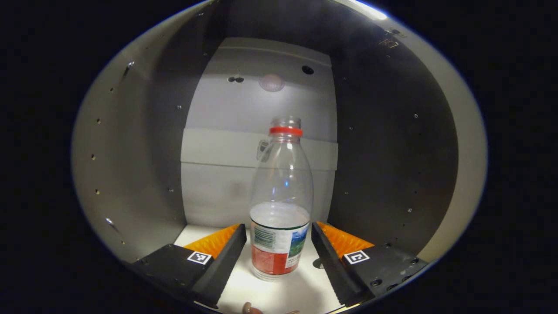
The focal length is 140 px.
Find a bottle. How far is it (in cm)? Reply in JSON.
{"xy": [281, 195], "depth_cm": 11.3}
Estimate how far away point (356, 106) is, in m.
0.260
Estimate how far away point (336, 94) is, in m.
0.334
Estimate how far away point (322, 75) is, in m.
0.330
